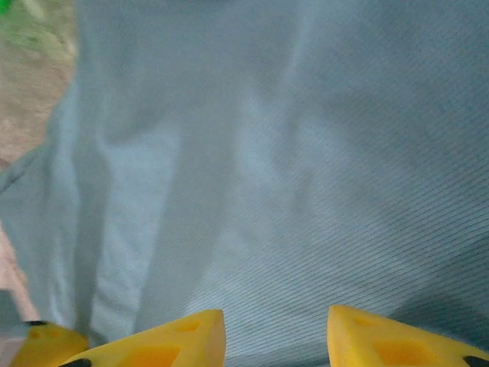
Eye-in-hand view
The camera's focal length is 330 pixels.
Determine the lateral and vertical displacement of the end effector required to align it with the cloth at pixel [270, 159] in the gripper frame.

left: 0.2 centimeters, up: 2.9 centimeters

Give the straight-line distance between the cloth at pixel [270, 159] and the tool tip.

6.5 centimeters

